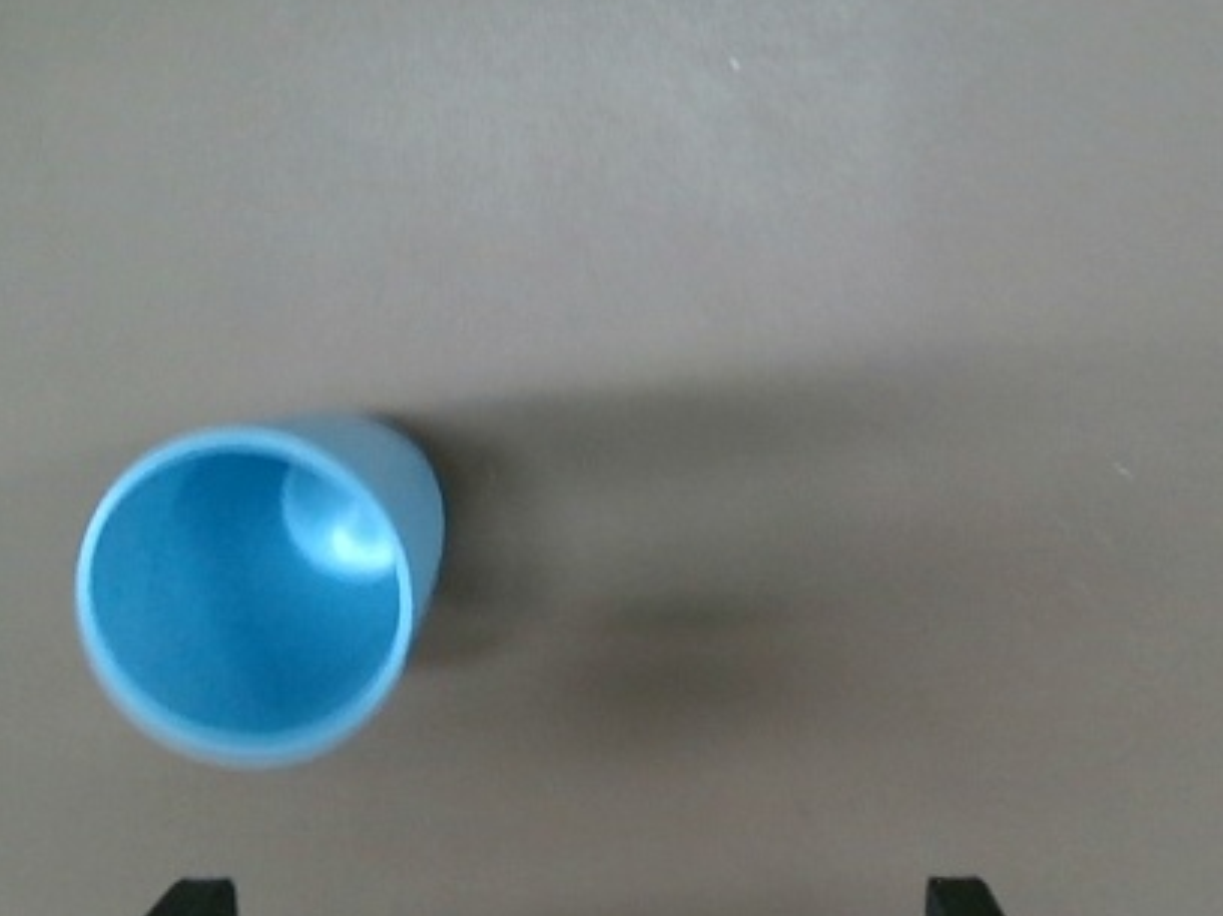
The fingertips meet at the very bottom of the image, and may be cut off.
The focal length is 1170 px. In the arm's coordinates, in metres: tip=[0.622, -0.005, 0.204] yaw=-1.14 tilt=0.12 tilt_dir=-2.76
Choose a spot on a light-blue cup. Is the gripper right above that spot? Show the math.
Light-blue cup: pixel (259, 557)
Where the gripper would land: (629, 512)
Error right in the image ≈ -0.113 m
Error up in the image ≈ -0.005 m
Image right, in the arm's axes = (cos(yaw), sin(yaw)) = (cos(-1.14), sin(-1.14)) = (0.418, -0.909)
Image up, in the arm's axes = (-sin(yaw), cos(yaw)) = (0.909, 0.418)
Move = error right × image right + error up × image up = -0.113 × (0.418, -0.909) + (-0.005) × (0.909, 0.418) = (-0.052, 0.101) m
Target = tip + move = (0.622, -0.005) + (-0.052, 0.101) = (0.570, 0.096) m
Length of the move = √((-0.052)² + 0.101²) = 0.114 m
Lined up (within 0.02 m)? 0.114 ≥ 0.02, so no
